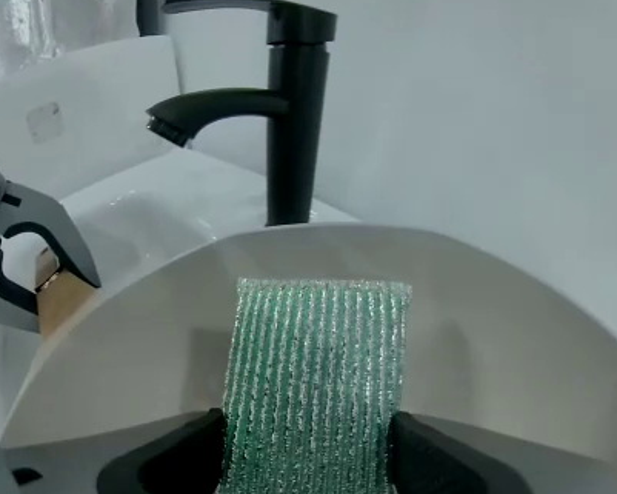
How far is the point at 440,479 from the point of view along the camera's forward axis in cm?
4.0

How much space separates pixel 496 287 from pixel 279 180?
0.158 m

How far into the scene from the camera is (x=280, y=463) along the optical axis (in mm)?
61

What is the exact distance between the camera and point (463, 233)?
19.5cm

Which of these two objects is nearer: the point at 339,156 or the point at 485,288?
the point at 485,288

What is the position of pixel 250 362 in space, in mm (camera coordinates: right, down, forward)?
(-24, 47, 85)

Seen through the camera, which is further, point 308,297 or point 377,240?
point 377,240

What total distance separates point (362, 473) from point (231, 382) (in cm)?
6.3

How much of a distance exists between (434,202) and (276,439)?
0.225 m

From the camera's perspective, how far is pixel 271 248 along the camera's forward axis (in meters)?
0.125

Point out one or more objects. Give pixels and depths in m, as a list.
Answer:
- scrubber [316, 405]: 0.073 m

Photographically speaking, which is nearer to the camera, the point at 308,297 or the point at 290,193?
the point at 308,297

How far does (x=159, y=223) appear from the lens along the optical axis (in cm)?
26.5

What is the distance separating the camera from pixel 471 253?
108 millimetres

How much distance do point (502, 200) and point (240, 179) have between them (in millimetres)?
298

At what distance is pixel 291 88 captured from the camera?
0.439 ft

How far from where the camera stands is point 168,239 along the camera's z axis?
0.259m

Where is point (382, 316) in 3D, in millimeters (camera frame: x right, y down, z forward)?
(32, 29, 93)
